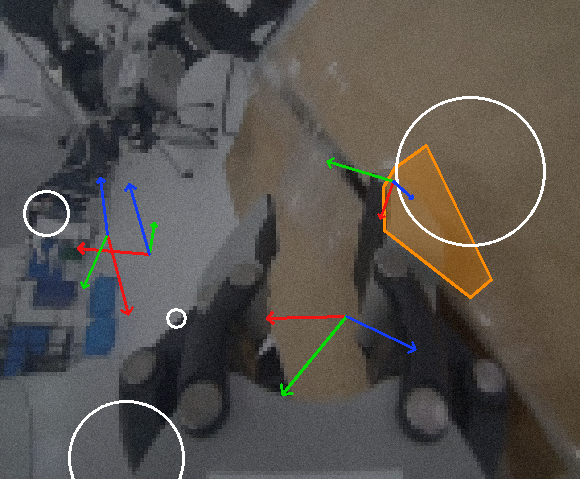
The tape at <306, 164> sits 20.3 cm from the camera.
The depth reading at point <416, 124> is 14.0 cm.
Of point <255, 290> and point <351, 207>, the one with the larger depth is point <351, 207>.
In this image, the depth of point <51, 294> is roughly 458.4 cm.
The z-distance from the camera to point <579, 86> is 9.0 cm.
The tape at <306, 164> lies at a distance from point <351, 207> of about 5.4 cm.
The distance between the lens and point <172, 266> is 246.3 cm.
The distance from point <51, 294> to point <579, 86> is 574.0 cm.
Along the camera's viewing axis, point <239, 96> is 209.4 cm out.
